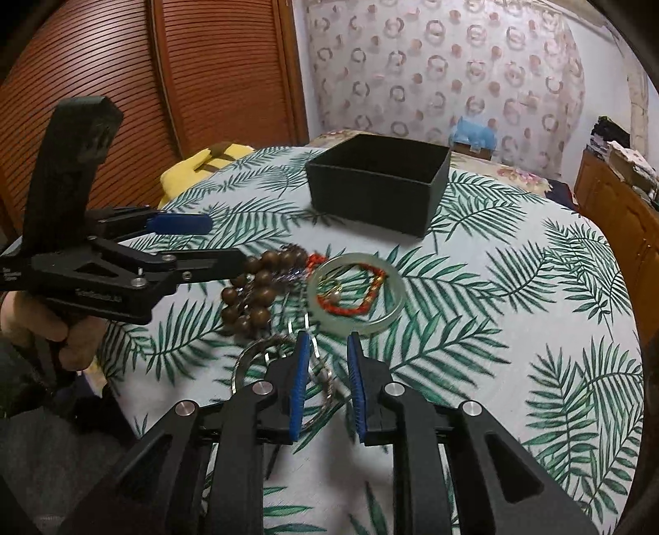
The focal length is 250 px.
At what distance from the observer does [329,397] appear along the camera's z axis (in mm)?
136

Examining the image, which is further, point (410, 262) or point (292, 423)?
point (410, 262)

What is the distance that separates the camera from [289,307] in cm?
18.6

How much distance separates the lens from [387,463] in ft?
0.343

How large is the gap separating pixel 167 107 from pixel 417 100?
1799 mm

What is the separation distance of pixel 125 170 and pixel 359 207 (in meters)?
0.880

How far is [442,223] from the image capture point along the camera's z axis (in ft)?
0.784

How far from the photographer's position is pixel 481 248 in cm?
20.8

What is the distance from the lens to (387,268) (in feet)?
0.633

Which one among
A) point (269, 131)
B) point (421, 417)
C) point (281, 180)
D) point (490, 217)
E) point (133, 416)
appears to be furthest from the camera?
point (269, 131)

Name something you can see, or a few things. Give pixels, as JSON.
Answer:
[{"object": "pale jade bangle", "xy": [371, 327]}, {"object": "red cord bracelet", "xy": [358, 309]}, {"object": "brown wooden bead bracelet", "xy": [255, 296]}, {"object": "empty black box", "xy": [379, 173]}]

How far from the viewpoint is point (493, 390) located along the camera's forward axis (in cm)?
12.1

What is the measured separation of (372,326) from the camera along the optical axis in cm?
16.0

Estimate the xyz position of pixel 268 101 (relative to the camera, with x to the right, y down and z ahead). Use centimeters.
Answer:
(-30.7, -90.7, 104.6)

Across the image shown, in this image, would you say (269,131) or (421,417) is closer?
(421,417)

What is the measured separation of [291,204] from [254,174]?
14.8 centimetres

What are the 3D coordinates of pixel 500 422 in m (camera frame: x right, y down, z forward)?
(0.102, 0.085, 0.106)

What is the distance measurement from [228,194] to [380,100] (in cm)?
201.5
